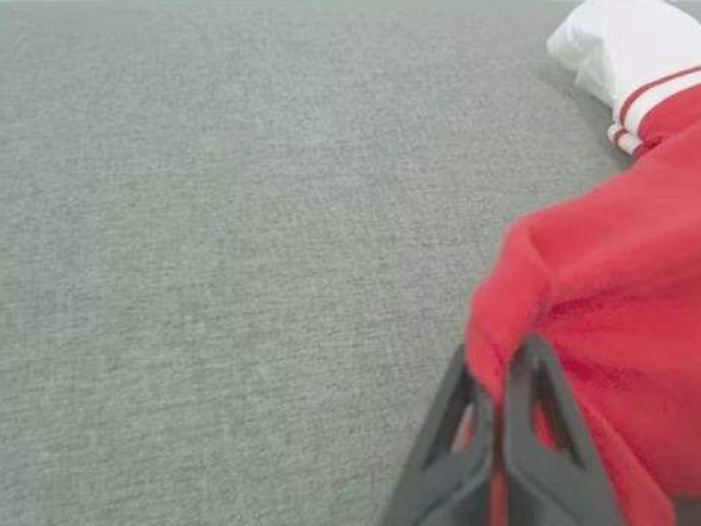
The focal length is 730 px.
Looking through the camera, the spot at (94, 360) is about 20.2 cm away.
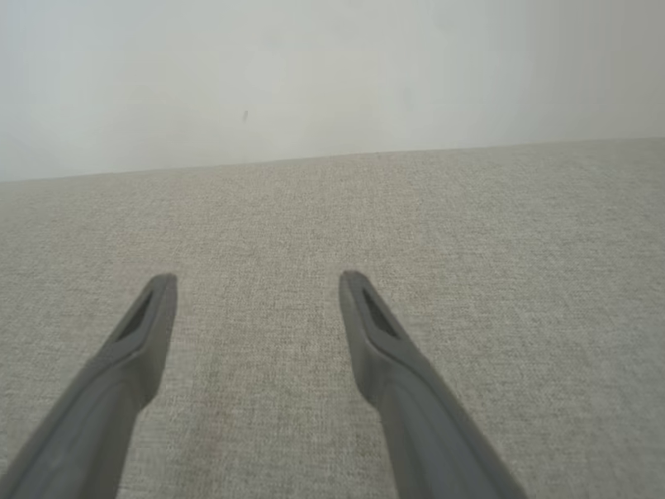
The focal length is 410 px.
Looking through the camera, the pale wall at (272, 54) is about 43.5 cm away.
